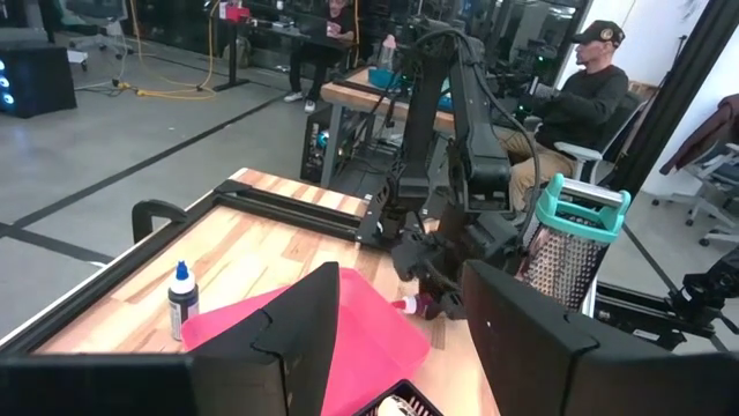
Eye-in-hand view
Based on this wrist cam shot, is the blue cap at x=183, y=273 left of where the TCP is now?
Yep
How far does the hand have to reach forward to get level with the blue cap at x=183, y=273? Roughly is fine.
30 centimetres
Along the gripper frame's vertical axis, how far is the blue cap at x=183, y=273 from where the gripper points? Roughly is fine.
Down 17 centimetres
